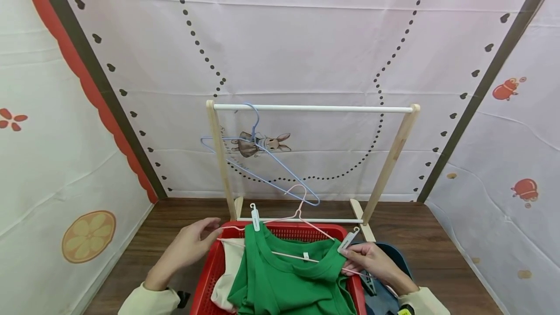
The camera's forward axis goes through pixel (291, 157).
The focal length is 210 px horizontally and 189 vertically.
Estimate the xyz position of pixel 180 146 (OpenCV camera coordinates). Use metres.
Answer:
(-0.328, -0.037, 0.630)

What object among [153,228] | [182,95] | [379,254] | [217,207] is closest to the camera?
[379,254]

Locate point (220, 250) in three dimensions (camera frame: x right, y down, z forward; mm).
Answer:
(-173, 254, 525)

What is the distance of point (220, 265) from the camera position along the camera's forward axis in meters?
0.516

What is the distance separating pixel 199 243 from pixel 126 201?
368 mm

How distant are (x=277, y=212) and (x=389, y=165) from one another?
45.9 centimetres

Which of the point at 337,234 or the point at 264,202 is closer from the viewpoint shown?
the point at 337,234

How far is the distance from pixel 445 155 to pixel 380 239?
0.351m

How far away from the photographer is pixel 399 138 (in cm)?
49.0

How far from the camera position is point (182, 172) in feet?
2.307

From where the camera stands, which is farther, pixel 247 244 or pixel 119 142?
pixel 119 142

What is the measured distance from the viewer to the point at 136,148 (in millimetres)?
639

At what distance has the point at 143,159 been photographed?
2.180 feet

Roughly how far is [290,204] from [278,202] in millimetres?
44

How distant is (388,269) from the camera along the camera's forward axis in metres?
0.436

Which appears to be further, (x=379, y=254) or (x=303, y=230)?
(x=303, y=230)

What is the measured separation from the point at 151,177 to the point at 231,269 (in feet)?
1.471

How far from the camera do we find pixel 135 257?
23.25 inches

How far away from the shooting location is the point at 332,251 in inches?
19.24

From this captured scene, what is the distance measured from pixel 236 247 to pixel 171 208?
372 millimetres

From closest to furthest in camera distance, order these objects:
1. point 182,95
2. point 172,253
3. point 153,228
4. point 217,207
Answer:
1. point 172,253
2. point 182,95
3. point 153,228
4. point 217,207

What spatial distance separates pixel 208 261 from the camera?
0.499 m

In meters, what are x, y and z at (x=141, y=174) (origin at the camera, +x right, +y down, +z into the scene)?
(-0.471, 0.059, 0.671)
